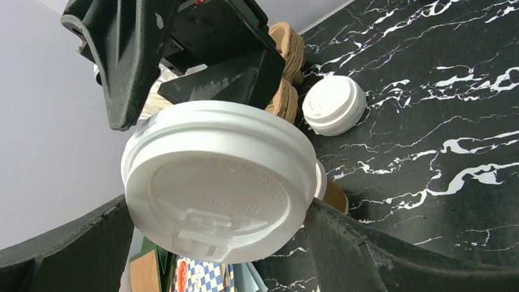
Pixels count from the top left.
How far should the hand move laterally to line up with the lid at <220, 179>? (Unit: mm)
right 1 mm
